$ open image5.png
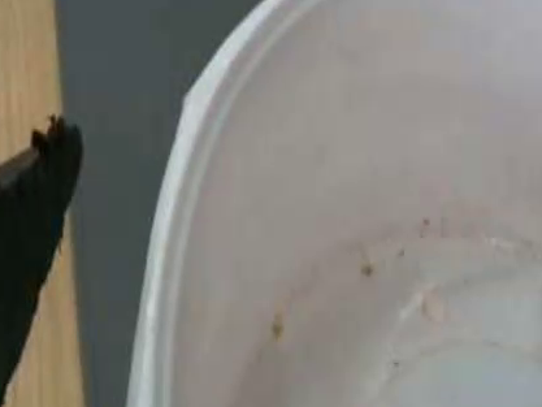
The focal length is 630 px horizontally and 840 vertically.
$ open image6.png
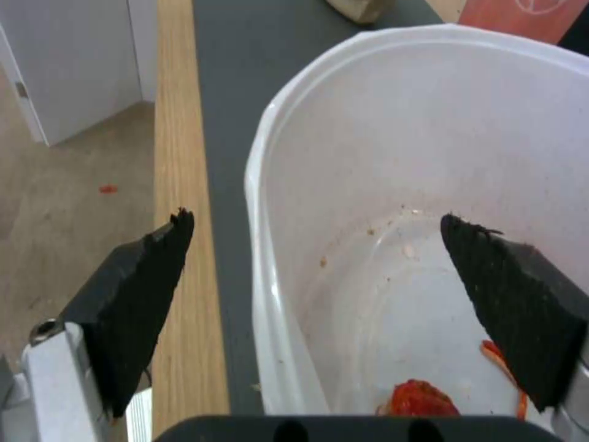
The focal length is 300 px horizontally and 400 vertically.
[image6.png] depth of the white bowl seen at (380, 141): 19 centimetres.
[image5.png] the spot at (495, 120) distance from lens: 21 centimetres.
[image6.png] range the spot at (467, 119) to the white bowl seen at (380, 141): 5 centimetres.
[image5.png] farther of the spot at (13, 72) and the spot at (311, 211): The spot at (13, 72).
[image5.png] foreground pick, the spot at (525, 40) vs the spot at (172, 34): The spot at (525, 40).
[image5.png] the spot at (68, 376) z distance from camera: 21 centimetres.
